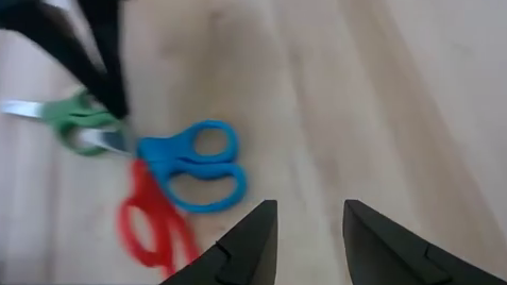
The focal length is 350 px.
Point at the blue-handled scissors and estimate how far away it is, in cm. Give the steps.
Position in the image: (169, 154)
Endpoints: (157, 181), (235, 159)
Apparent size = sqrt((235 - 157)^2 + (181 - 159)^2) = 81 px
Actual size: about 5.1 cm
Depth = focal length * actual size / apparent size = 350 * 5.1 / 81 = 22.0 cm
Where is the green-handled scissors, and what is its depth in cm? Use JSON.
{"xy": [68, 114], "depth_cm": 25.0}
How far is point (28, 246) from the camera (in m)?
0.229
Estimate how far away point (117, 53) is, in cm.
19.4
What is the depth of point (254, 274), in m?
0.064
